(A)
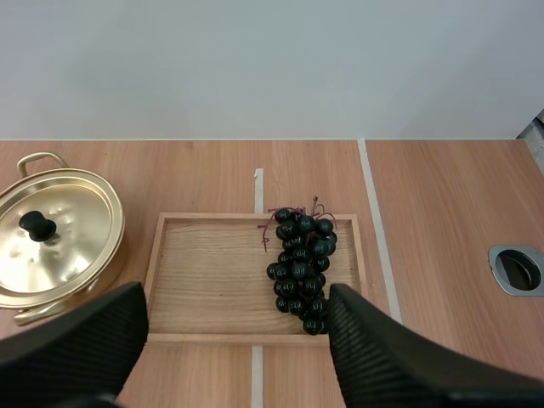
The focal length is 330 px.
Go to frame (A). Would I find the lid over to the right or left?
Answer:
left
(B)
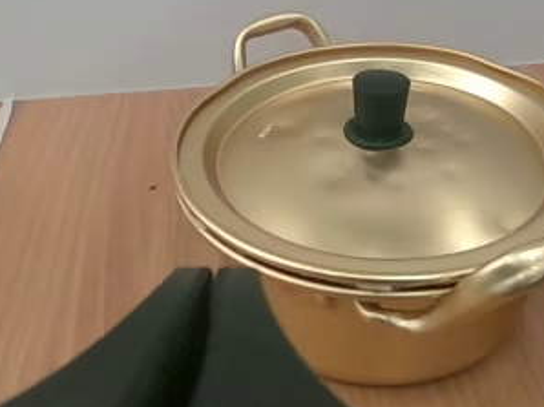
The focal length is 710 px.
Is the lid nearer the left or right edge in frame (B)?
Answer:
right
